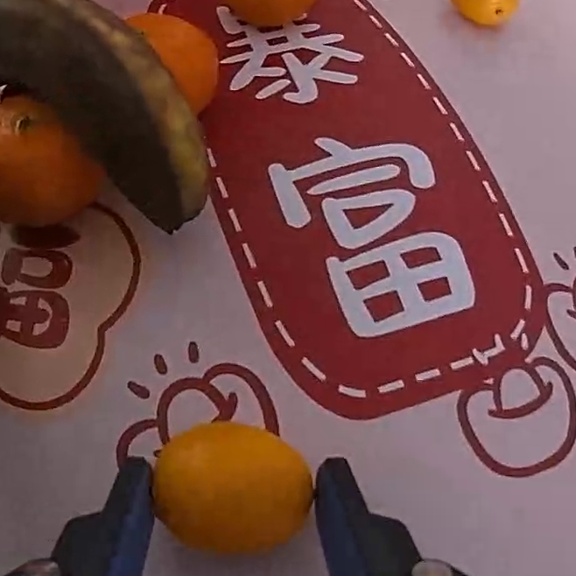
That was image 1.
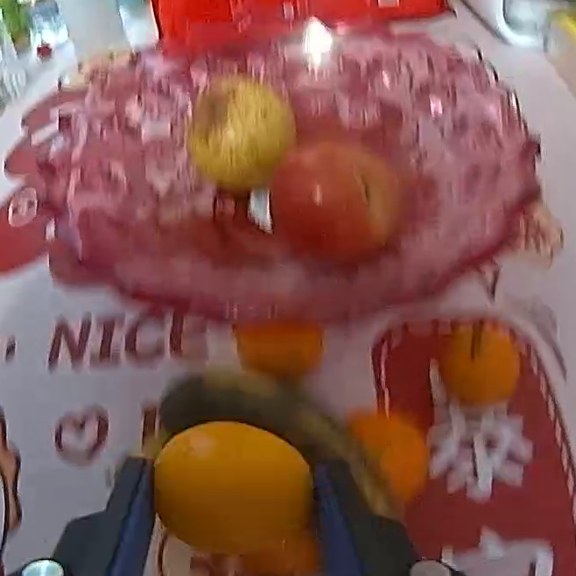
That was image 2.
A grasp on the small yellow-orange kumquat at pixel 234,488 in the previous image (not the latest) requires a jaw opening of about 3.5 cm.
